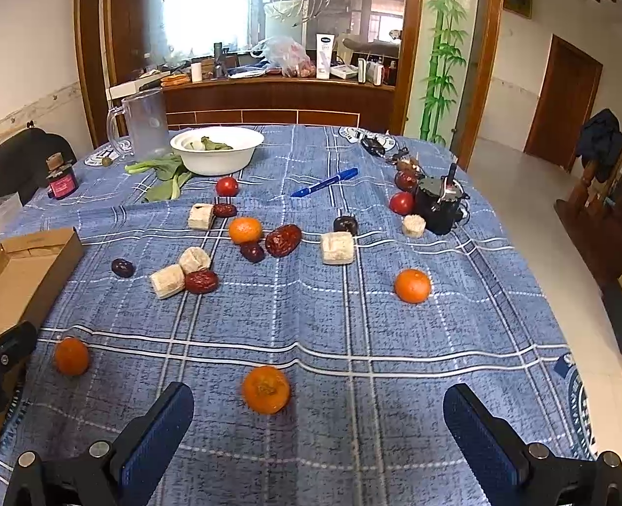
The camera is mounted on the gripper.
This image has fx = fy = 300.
Please tell me the depth of the spot at (138, 101) as seen from the camera. Answer: 43 centimetres.
Which of these is closer to the viewer: the spot at (86, 437) or the spot at (566, 328)? Answer: Should be the spot at (86, 437).
The spot at (312, 99) is how far from the camera? Answer: Approximately 91 centimetres.
Work out how much farther the spot at (492, 100) lies from the camera than the spot at (557, 219) does. Answer: 110 centimetres more distance.
What is the depth value of the spot at (540, 175)? Answer: 294 centimetres, roughly.
How far do you reckon the spot at (557, 219) is from the spot at (138, 101)? Answer: The distance is about 308 centimetres.
